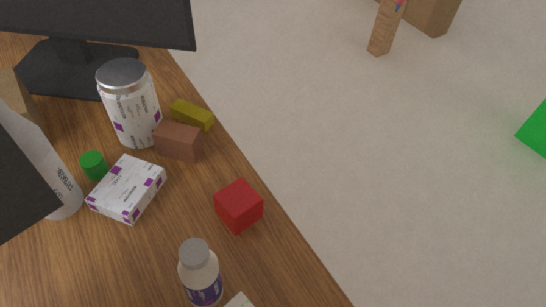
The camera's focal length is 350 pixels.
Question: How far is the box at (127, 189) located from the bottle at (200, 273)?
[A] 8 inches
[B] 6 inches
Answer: [A]

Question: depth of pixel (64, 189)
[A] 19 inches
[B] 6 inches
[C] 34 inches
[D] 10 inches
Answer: [A]

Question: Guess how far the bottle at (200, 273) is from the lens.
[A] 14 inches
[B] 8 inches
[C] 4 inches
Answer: [A]

